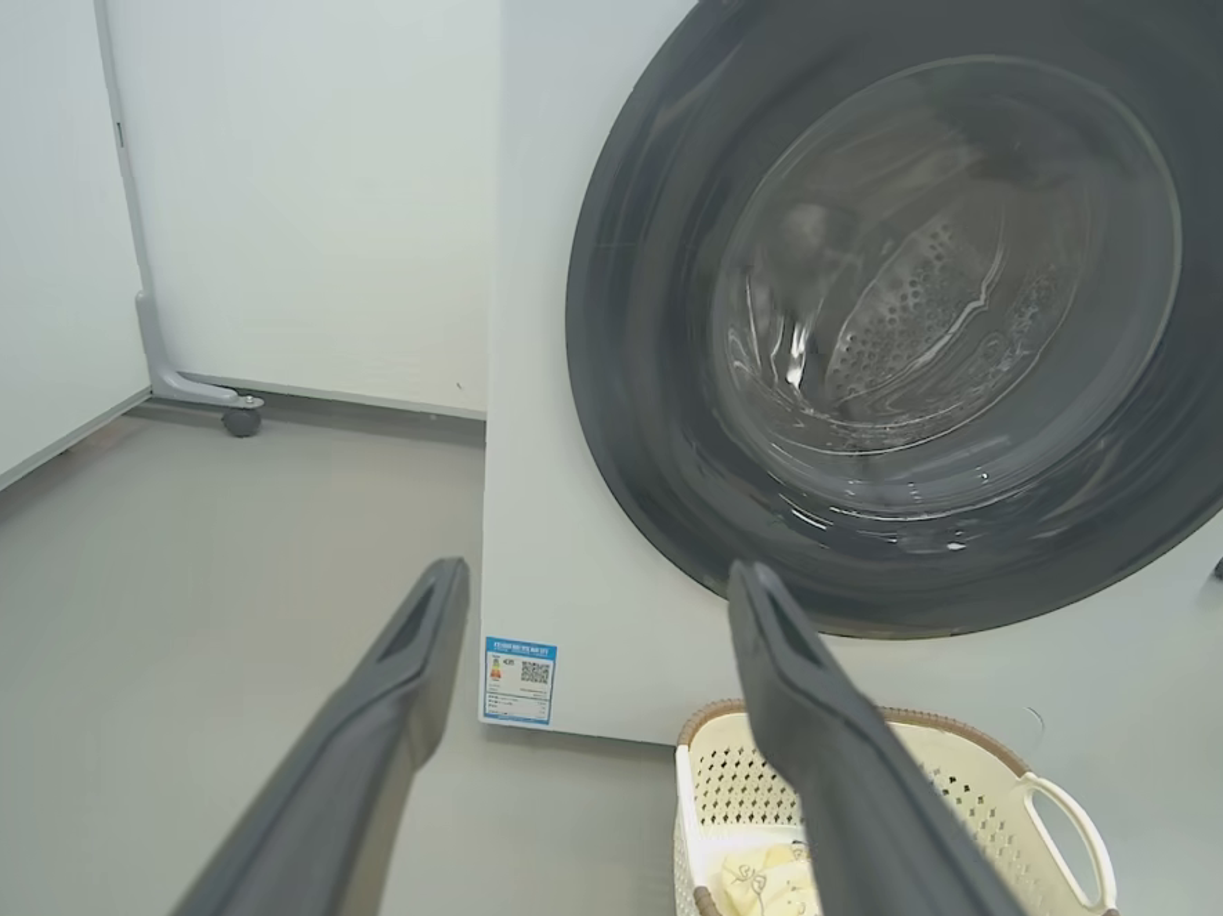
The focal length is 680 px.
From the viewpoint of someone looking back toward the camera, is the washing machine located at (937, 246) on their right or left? Left.
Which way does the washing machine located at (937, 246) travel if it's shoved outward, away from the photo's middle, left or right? Right.
